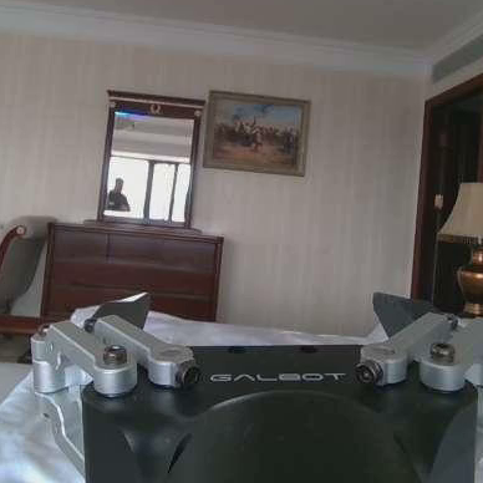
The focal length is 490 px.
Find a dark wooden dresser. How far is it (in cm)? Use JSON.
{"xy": [100, 262], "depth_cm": 323.4}
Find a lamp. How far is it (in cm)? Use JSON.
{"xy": [481, 218], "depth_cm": 253.5}
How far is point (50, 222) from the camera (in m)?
3.251
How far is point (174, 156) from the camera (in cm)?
376.0
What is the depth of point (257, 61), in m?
3.898
